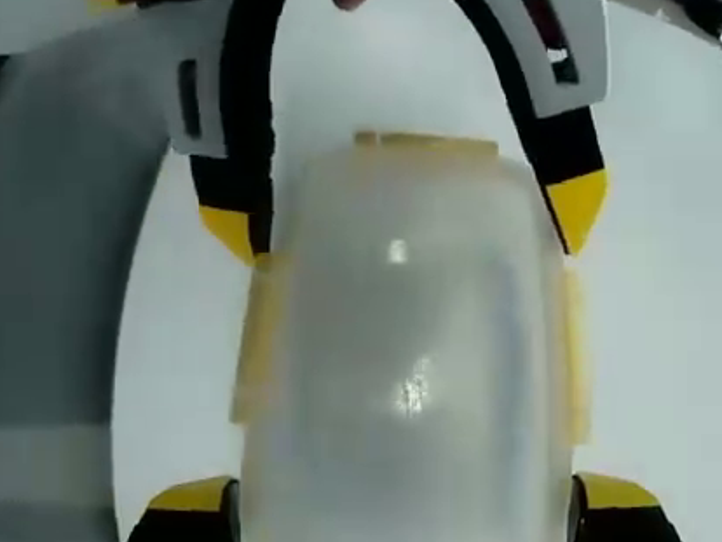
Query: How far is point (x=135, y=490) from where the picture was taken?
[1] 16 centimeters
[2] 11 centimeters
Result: 1
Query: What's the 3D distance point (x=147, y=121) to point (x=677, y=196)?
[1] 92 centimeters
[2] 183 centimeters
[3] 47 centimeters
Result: 3
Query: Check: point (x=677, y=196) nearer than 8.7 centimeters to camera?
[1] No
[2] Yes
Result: 1
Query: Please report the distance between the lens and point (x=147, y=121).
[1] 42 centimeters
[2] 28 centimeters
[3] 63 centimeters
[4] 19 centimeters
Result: 2
